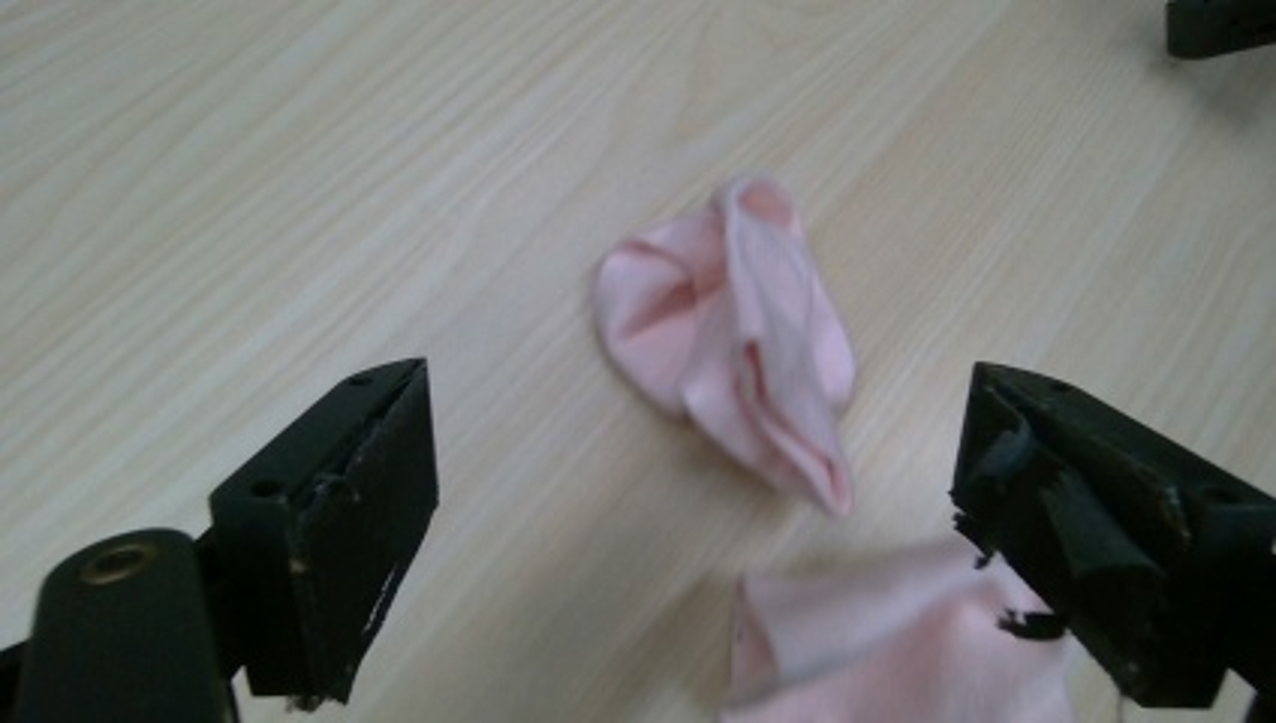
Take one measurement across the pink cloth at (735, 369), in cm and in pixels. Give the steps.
Actual size ≈ 6.1 cm
Edges: (653, 402), (840, 327)
Apparent size = √((840 - 653)² + (402 - 327)²) = 201 px
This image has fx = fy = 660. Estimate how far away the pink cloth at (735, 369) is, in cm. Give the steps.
Distance from the camera = focal length · actual size / apparent size = 660 · 6.1 / 201 = 20.0 cm
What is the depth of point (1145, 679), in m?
0.062
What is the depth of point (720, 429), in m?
0.175
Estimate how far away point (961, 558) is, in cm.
17.3
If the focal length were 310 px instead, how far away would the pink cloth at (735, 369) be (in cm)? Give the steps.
Distance from the camera = focal length · actual size / apparent size = 310 · 6.1 / 201 = 9.4 cm
